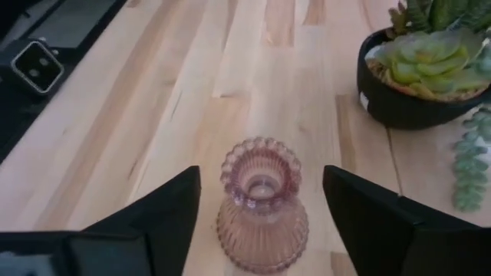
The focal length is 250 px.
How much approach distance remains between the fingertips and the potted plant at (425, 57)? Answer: 89 millimetres
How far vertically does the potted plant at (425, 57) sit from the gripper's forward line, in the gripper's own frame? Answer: 47 millimetres up
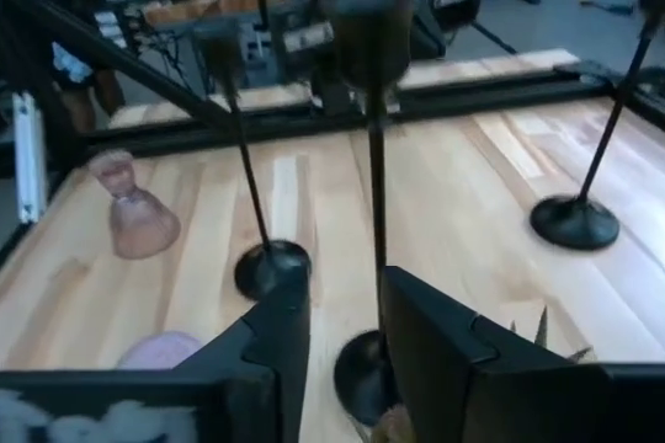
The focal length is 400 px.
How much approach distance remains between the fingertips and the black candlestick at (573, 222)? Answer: 221 millimetres
